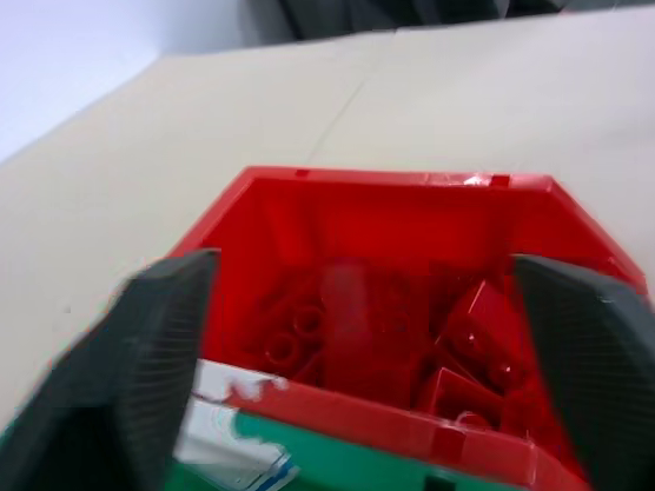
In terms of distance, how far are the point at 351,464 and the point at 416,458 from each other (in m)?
0.016

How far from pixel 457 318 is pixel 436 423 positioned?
74 mm

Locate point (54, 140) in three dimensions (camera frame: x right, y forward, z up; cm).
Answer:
(-35.1, 59.7, 13.5)

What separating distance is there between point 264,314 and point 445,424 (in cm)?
12.6

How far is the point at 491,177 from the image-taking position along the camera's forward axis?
0.184 metres

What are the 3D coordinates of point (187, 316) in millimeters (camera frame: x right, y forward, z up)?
(-24, 81, -12)

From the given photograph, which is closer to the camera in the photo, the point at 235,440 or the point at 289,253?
the point at 235,440

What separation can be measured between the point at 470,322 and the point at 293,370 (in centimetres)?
7.4

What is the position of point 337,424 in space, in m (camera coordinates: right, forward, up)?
(0.003, 0.121, -0.047)

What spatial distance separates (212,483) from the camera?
13.3 cm

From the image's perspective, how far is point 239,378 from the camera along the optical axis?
0.455 feet

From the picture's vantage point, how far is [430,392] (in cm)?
15.9

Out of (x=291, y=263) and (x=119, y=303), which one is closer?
(x=119, y=303)

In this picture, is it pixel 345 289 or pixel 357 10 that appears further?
pixel 357 10

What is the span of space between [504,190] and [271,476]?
0.130 metres

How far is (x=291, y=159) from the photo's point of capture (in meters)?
0.406

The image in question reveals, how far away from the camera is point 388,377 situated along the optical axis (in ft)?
0.575

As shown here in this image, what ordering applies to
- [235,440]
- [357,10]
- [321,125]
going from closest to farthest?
[235,440] → [321,125] → [357,10]

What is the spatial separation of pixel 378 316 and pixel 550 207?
82 millimetres

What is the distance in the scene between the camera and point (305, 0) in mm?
957

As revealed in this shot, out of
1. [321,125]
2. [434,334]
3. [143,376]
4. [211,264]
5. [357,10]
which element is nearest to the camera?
[143,376]

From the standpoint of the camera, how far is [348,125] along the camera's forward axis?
1.435 ft

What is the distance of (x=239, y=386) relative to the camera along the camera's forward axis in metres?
0.137
